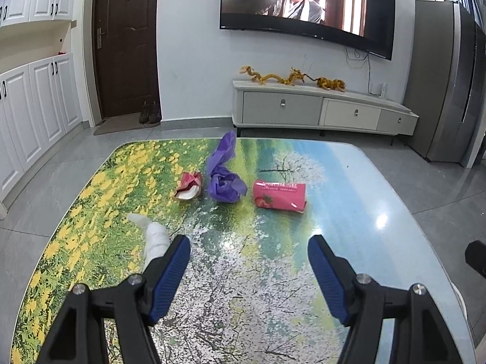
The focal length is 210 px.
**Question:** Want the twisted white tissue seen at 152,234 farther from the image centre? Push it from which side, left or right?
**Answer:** right

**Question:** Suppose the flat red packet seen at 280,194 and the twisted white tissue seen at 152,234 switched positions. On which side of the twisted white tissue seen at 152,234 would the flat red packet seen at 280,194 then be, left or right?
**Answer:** left

